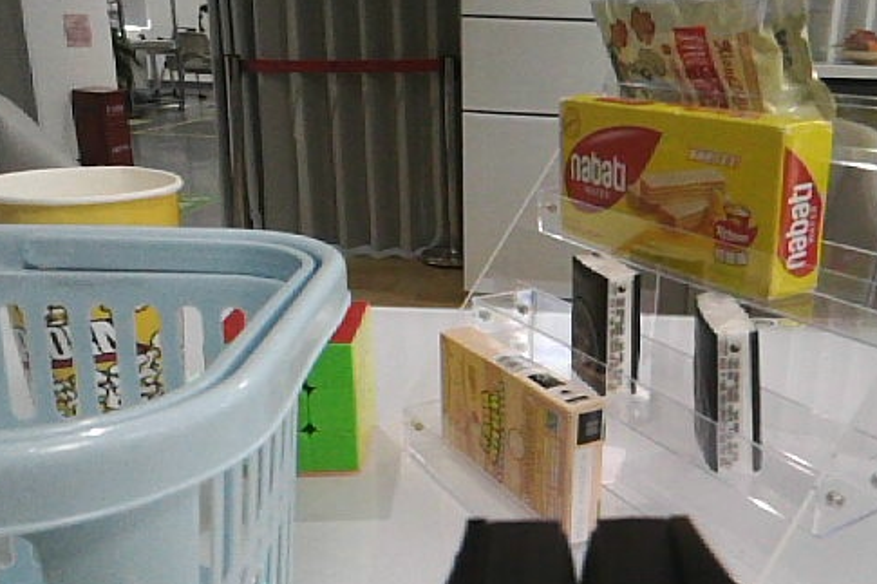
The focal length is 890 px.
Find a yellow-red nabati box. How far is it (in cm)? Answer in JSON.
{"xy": [709, 194], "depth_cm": 48.5}
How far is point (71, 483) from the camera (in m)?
0.201
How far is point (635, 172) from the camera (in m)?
0.532
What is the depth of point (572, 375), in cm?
53.9
